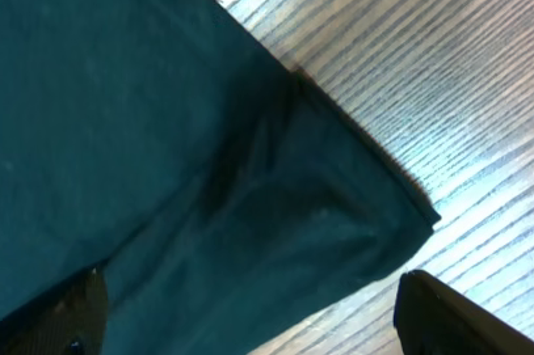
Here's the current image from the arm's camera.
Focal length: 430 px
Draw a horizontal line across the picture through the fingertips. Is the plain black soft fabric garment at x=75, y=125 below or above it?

above

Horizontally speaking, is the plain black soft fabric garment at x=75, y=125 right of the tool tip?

nope

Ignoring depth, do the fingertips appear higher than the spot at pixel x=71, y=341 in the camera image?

yep

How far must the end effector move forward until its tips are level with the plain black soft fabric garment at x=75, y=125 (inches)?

4.7 in

